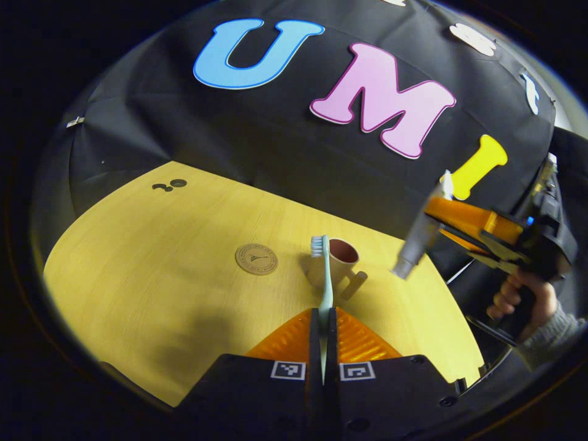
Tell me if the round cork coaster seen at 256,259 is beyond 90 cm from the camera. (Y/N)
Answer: N.
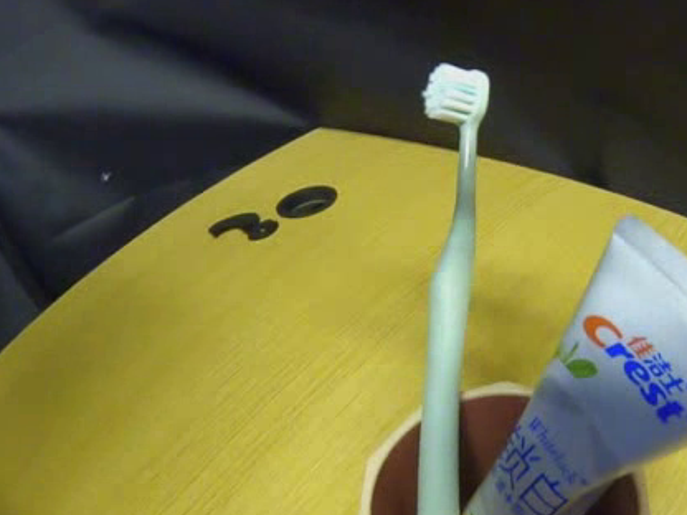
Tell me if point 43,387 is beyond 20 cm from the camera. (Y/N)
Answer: Y.
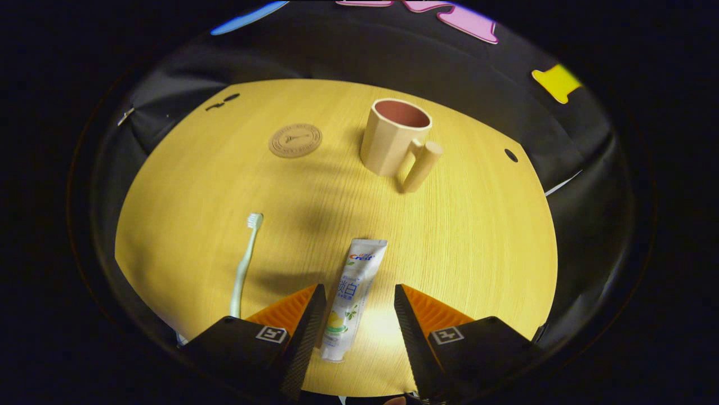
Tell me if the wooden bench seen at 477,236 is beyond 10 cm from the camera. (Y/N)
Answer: Y.
